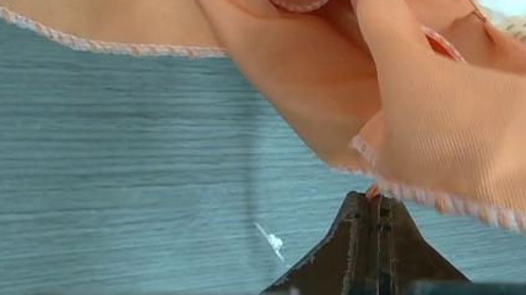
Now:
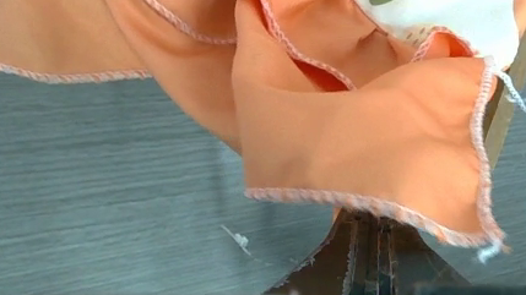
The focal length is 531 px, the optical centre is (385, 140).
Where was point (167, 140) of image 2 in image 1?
[206, 119]
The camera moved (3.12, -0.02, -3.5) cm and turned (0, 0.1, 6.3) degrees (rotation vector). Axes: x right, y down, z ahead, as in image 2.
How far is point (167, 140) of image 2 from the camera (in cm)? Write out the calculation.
In image 1: (206, 119)
Lens distortion: small
Corrected for the turn = (206, 119) rotated by (0, -0.1, -6.3) degrees = (204, 139)
Disparity in x = 204 - 167 = 37 px
Pixels from centre = 204 - 385 = -181 px
Depth = (focal length · move right - pixels from centre · move ahead) / disparity = (531 · 3.12 - (-181) · (-3.5)) / 37 = (1656.72 - 633.5) / 37 = 1023.22 / 37 = 27.7 cm
